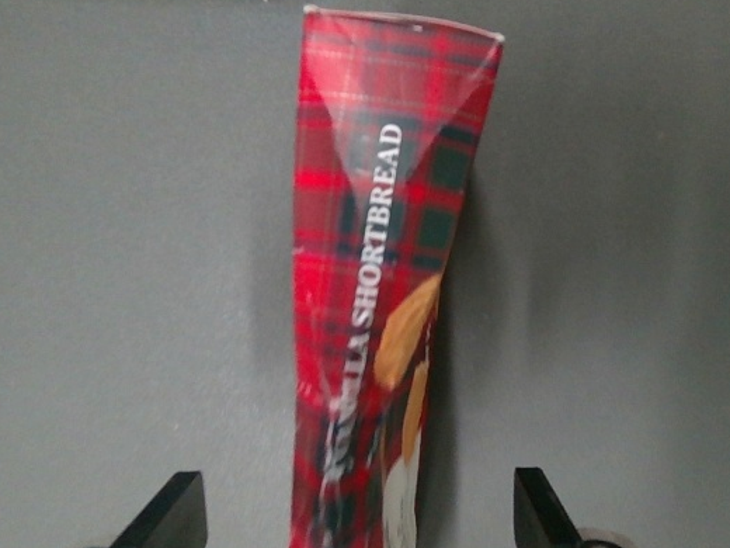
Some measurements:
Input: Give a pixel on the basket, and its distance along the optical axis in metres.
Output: not in view
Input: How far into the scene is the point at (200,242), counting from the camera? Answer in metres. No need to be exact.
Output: about 0.22 meters
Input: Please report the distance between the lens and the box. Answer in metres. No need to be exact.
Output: about 0.11 meters
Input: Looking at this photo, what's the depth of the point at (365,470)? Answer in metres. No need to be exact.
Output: about 0.12 meters
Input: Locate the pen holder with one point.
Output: no pen holder visible
